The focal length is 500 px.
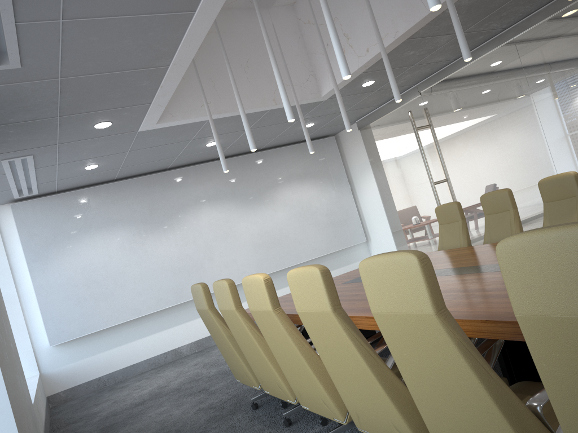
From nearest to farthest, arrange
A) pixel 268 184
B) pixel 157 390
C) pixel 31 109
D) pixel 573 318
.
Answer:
pixel 573 318, pixel 31 109, pixel 157 390, pixel 268 184

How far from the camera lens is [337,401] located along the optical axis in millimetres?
3366

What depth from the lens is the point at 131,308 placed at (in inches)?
349

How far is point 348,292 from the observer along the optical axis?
16.0 feet

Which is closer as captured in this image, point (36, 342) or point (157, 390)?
point (157, 390)

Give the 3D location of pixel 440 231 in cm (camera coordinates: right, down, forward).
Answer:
(203, 20, 670)

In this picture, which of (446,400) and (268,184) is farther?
(268,184)

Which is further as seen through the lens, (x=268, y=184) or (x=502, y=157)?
(x=268, y=184)

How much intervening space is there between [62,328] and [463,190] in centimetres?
715

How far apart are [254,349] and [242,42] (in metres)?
4.81

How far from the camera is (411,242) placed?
33.0ft

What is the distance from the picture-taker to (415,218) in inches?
385

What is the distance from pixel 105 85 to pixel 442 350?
163 inches

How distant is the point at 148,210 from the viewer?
9.28 metres

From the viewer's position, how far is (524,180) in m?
7.47

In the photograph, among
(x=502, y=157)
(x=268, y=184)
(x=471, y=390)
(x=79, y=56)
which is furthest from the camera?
(x=268, y=184)

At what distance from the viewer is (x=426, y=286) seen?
195 centimetres

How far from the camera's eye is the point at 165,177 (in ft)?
31.2

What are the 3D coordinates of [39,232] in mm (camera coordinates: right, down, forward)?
(-4211, 272, 8459)

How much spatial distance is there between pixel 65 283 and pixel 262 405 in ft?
16.2

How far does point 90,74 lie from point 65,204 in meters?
4.81

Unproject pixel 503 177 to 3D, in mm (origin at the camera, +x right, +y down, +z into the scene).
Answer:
(3334, -609, 7770)

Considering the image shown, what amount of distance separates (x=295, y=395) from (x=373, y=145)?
23.4 ft
